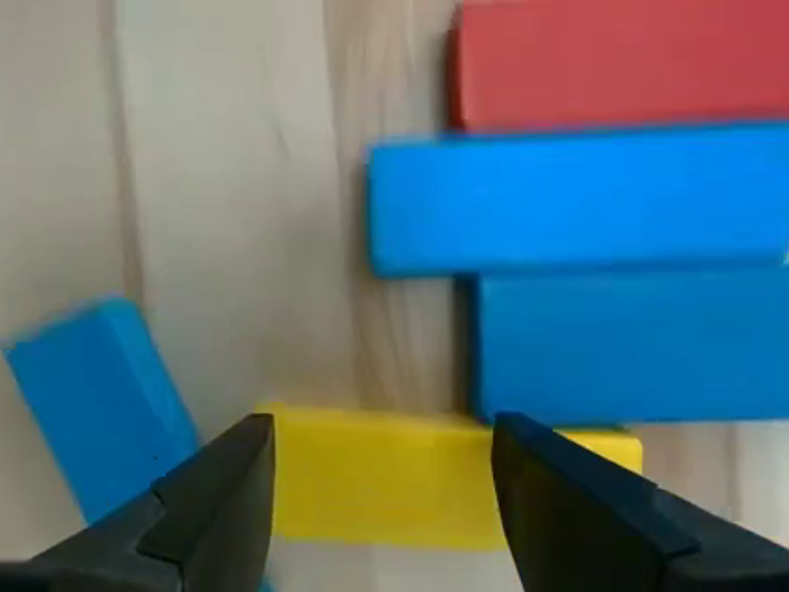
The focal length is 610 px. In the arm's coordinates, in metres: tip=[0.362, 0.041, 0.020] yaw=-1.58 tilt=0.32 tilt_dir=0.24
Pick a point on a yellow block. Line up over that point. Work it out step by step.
Yellow block: pixel (352, 457)
Going straight down, the gripper lands at: (382, 431)
Offset right in the picture ≈ -0.006 m
Offset up in the picture ≈ -0.005 m
Picture right, in the arm's axes = (cos(yaw), sin(yaw)) = (cos(-1.58), sin(-1.58)) = (-0.009, -1.000)
Picture up, in the arm's axes = (-sin(yaw), cos(yaw)) = (1.000, -0.009)
Move = offset right * picture right + offset up * picture up = -0.006 * (-0.009, -1.000) + (-0.005) * (1.000, -0.009) = (-0.005, 0.006) m
Goal = tip + move = (0.362, 0.041) + (-0.005, 0.006) = (0.357, 0.047) m
Distance to move = sqrt((-0.005)^2 + 0.006^2) = 0.008 m
Lined up before the move (within 0.02 m)? 0.008 < 0.02, so yes
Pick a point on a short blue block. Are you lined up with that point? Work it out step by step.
Short blue block: pixel (101, 399)
Going straight down, the gripper lands at: (382, 431)
Offset right in the picture ≈ -0.057 m
Offset up in the picture ≈ 0.005 m
Picture right, in the arm's axes = (cos(yaw), sin(yaw)) = (cos(-1.58), sin(-1.58)) = (-0.009, -1.000)
Picture up, in the arm's axes = (-sin(yaw), cos(yaw)) = (1.000, -0.009)
Move = offset right * picture right + offset up * picture up = -0.057 * (-0.009, -1.000) + 0.005 * (1.000, -0.009) = (0.006, 0.057) m
Goal = tip + move = (0.362, 0.041) + (0.006, 0.057) = (0.368, 0.098) m
Distance to move = sqrt(0.006^2 + 0.057^2) = 0.057 m
Lined up (within 0.02 m)? 0.057 >= 0.02, so no
